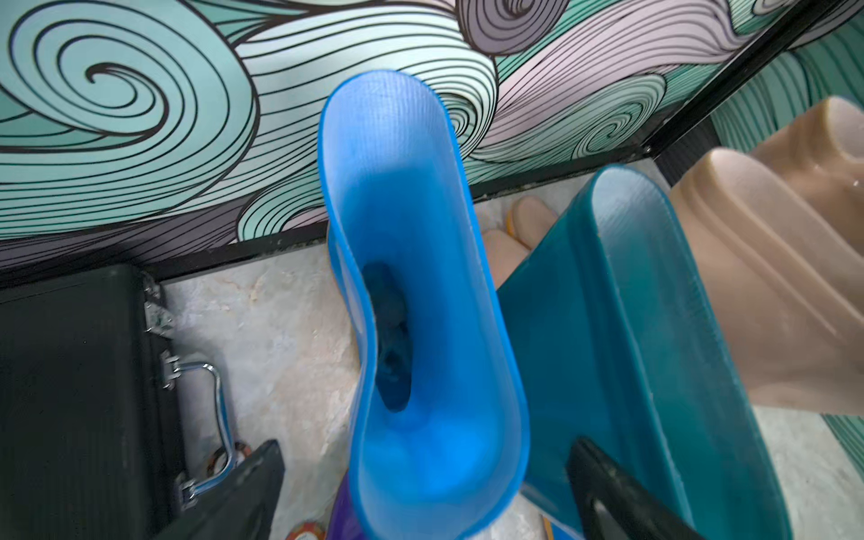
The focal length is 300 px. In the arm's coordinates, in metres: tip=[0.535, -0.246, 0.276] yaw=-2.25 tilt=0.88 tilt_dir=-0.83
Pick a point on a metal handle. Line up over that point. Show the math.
Metal handle: at (193, 362)
Where the gripper would land: (384, 422)
Offset right in the picture ≈ -0.193 m
Offset up in the picture ≈ 0.054 m
Picture right, in the arm's axes = (cos(yaw), sin(yaw)) = (cos(-2.25), sin(-2.25)) = (-0.628, -0.778)
Picture up, in the arm's axes = (-sin(yaw), cos(yaw)) = (0.778, -0.628)
Move = offset right * picture right + offset up * picture up = -0.193 * (-0.628, -0.778) + 0.054 * (0.778, -0.628) = (0.163, 0.116) m
New position = tip + move = (0.535, -0.246) + (0.163, 0.116) = (0.698, -0.130) m
Distance to move = sqrt(0.163^2 + 0.116^2) = 0.200 m
Lined up already (within 0.02 m)? 0.200 >= 0.02, so no
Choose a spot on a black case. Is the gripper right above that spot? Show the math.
Black case: at (91, 447)
Where the gripper would land: (384, 422)
Offset right in the picture ≈ -0.227 m
Offset up in the picture ≈ -0.011 m
Picture right, in the arm's axes = (cos(yaw), sin(yaw)) = (cos(-2.25), sin(-2.25)) = (-0.628, -0.778)
Picture up, in the arm's axes = (-sin(yaw), cos(yaw)) = (0.778, -0.628)
Move = offset right * picture right + offset up * picture up = -0.227 * (-0.628, -0.778) + (-0.011) * (0.778, -0.628) = (0.134, 0.184) m
New position = tip + move = (0.535, -0.246) + (0.134, 0.184) = (0.669, -0.062) m
Distance to move = sqrt(0.134^2 + 0.184^2) = 0.228 m
Lined up (within 0.02 m)? 0.228 >= 0.02, so no
